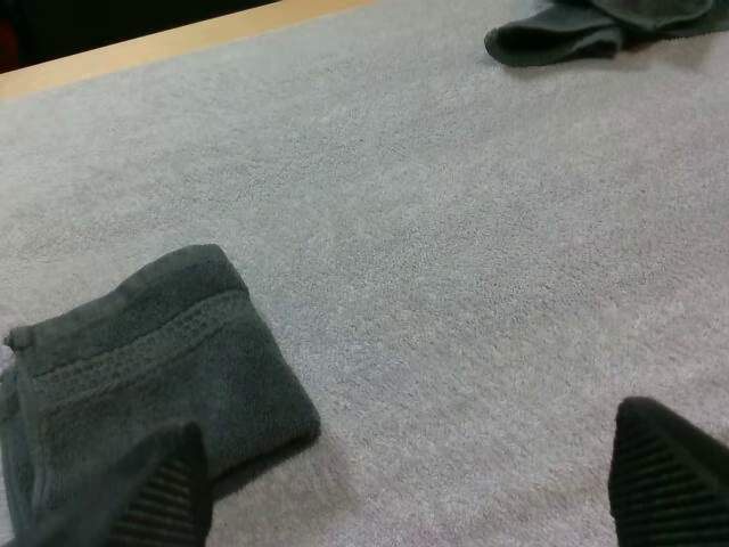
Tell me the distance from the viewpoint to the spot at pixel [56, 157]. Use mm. about 561mm
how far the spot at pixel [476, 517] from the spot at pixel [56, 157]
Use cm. about 43.7cm
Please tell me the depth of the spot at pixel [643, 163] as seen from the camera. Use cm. about 49.0cm
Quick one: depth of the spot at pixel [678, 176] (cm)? about 47.8cm
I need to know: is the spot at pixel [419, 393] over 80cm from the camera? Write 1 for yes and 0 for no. 0
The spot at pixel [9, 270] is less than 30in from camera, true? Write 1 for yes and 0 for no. 1
